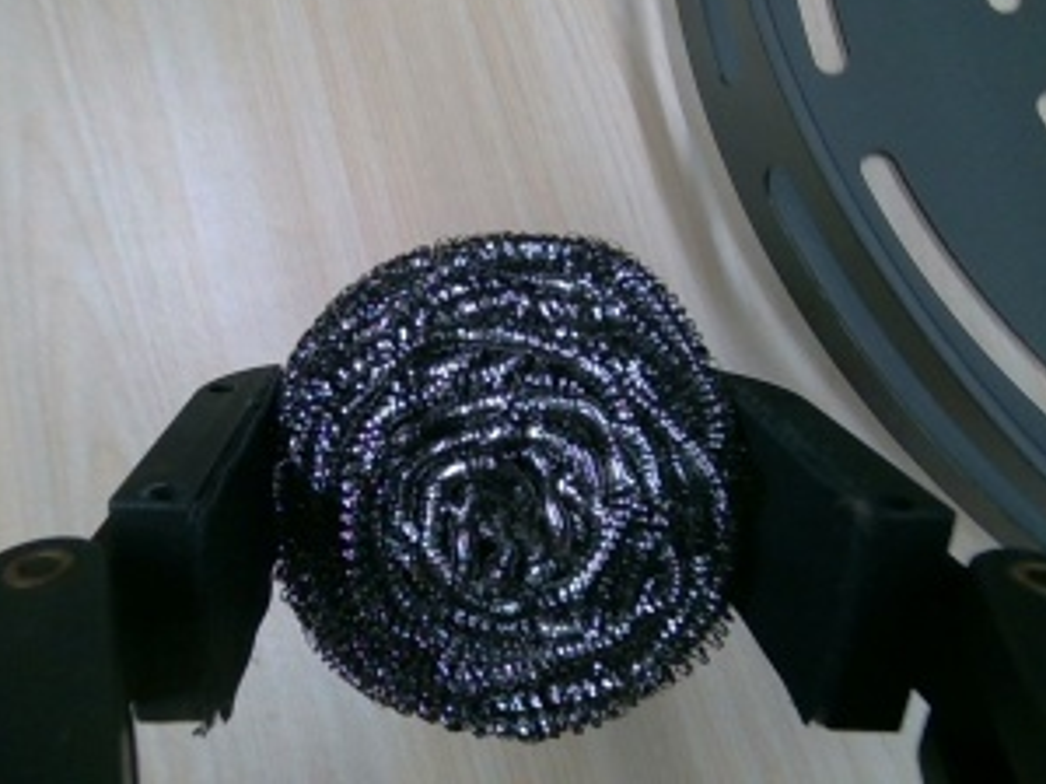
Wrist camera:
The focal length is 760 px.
> Edge to edge, how wide is the round steel-wool scourer @ [505, 407]? No need to be exact. Say it as you would aloud.
four centimetres
> Work out how far the dark slotted corner tray @ [953, 64] is from the camera's viewpoint. No need to be exact. Say it as you would aloud.
seventeen centimetres
> Estimate how far from the lens the round steel-wool scourer @ [505, 407] is. No need to be exact. Say it as you would aloud.
seven centimetres
